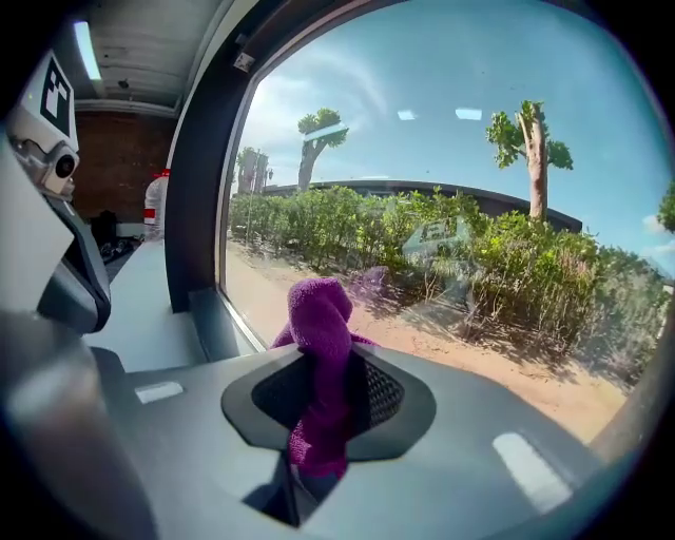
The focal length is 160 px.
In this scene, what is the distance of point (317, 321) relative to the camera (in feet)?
0.283

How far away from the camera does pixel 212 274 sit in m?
0.335

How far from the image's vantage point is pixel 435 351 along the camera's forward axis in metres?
0.523

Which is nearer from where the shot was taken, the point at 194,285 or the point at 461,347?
the point at 194,285

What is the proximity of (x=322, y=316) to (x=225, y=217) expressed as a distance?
0.375m

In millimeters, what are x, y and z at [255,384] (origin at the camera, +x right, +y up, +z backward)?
(-33, -49, -53)

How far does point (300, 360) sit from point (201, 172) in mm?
410

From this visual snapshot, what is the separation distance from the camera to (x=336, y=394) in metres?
0.084

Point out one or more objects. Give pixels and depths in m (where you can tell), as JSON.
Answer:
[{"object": "purple cloth", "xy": [321, 357], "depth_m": 0.083}, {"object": "window glass", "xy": [452, 211]}]

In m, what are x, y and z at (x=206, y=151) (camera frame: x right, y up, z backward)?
(-0.281, 0.249, -0.244)

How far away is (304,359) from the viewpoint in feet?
0.267

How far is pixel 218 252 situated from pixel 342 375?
1.291ft

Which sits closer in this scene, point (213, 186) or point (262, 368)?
point (262, 368)

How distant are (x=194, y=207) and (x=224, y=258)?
140mm

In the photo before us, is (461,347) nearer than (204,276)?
No

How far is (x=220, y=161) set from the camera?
0.277 m

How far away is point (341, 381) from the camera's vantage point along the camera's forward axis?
84mm

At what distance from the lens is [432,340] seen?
1.976ft
